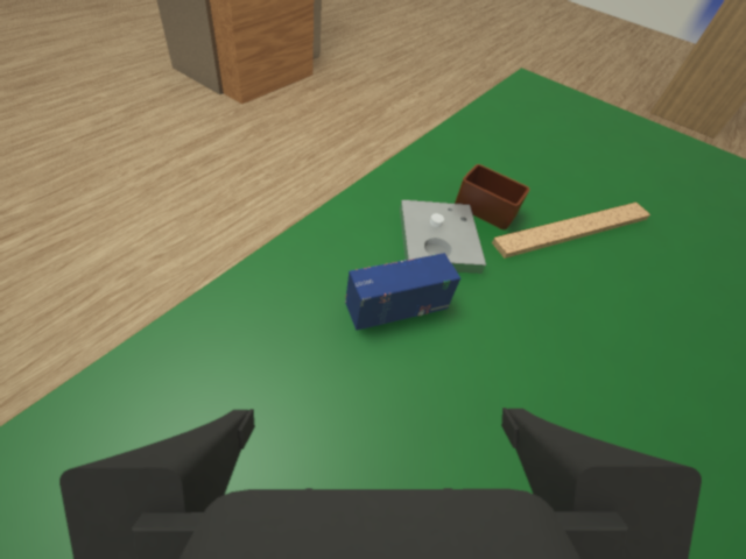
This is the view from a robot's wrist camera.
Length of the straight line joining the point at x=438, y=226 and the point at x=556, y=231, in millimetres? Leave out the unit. 154
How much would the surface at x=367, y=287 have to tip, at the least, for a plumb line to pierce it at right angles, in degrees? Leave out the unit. 0
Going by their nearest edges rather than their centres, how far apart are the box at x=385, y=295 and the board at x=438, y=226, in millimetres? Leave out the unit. 19
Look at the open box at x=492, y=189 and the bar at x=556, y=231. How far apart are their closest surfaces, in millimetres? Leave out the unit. 15
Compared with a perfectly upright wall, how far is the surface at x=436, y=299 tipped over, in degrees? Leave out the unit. 0
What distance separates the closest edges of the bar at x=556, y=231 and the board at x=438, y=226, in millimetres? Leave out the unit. 23
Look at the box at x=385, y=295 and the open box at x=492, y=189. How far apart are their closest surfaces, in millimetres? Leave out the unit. 134
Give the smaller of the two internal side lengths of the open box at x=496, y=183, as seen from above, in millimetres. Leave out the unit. 42
